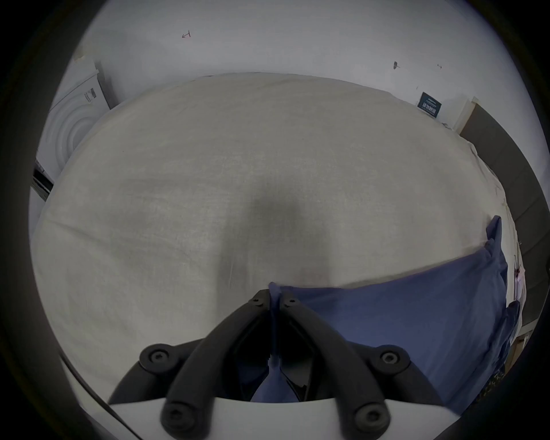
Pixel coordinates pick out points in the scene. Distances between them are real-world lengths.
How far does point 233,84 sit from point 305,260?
502 mm

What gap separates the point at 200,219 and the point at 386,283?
0.172m

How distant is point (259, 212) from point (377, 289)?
0.397 ft

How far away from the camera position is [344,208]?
144 mm

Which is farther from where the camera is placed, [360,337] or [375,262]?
[375,262]

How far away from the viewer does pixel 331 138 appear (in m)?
0.199

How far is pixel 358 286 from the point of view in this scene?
111mm

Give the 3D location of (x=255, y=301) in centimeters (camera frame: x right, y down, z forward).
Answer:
(-1.2, 4.9, 9.0)

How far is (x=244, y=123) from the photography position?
8.32 inches

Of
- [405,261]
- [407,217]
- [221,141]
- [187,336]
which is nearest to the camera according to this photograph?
[187,336]

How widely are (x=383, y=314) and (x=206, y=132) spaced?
30.1cm

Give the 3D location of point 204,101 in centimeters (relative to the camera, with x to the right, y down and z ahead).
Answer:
(-15.6, -26.2, 27.3)

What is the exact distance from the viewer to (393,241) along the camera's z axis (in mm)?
129

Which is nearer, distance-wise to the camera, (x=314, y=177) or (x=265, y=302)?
(x=265, y=302)

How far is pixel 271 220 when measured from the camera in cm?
13.6

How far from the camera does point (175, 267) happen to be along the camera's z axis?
113 mm

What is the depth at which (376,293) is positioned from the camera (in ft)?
0.359

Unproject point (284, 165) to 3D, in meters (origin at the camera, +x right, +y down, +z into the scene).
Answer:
(0.010, -0.059, 0.167)

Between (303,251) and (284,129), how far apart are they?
169 millimetres

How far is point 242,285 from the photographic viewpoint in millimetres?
111

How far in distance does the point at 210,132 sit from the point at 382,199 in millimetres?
238

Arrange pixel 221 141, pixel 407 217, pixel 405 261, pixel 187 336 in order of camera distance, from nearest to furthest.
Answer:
pixel 187 336
pixel 405 261
pixel 407 217
pixel 221 141
